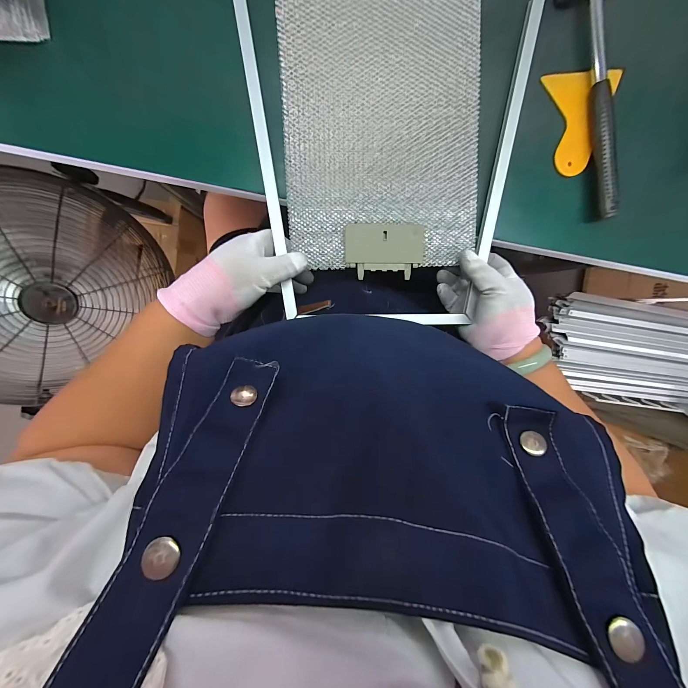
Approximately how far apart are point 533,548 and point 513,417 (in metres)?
0.064

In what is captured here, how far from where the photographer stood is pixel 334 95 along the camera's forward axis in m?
0.296

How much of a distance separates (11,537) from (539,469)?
0.257 m

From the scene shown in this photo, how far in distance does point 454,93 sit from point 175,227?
0.805 metres

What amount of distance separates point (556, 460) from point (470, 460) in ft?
0.160

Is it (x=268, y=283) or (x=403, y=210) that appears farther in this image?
(x=403, y=210)

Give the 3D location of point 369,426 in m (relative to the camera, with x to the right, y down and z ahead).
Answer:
(0.015, 0.048, 0.172)

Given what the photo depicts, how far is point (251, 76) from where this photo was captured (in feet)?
0.930

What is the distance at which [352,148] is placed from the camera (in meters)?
0.303

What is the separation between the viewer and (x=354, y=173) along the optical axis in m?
0.307

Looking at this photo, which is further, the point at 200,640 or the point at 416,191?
the point at 416,191

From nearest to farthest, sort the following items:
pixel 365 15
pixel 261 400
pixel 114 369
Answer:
pixel 261 400, pixel 114 369, pixel 365 15

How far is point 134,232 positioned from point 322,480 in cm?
76.0

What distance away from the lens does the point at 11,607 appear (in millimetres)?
103

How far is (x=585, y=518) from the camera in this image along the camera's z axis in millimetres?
146

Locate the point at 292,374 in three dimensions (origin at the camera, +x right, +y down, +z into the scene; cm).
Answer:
(-3.3, 1.9, 18.4)

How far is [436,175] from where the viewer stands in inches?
12.36

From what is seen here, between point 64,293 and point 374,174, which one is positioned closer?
point 374,174

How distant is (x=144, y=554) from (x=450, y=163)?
39.0 centimetres

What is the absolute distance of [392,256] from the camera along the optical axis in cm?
31.8

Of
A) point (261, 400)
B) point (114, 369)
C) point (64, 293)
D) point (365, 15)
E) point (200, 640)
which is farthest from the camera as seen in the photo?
point (64, 293)

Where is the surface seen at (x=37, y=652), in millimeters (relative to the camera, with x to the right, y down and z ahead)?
(-105, 105, 100)

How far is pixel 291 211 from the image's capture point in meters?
0.306
